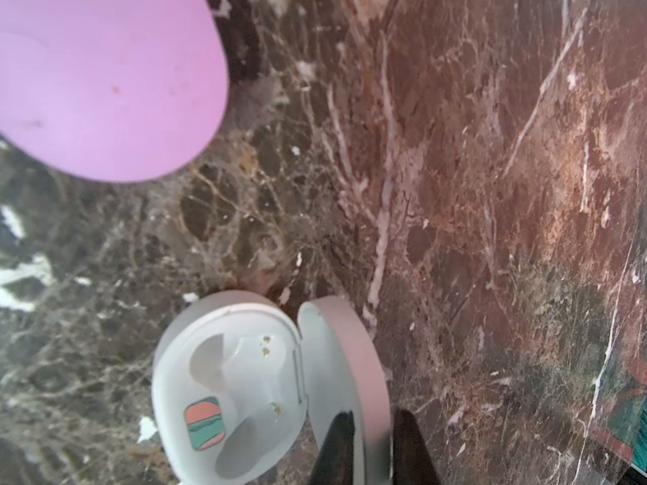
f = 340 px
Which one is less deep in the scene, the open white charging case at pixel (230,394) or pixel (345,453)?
Pixel (345,453) is closest.
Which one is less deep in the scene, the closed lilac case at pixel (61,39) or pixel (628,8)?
The closed lilac case at pixel (61,39) is closest.
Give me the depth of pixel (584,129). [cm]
Roughly 17.6 cm.
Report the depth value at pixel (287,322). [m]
Approximately 0.106 m.
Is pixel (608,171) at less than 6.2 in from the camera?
No.
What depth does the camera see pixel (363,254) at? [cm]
About 13.2 cm.
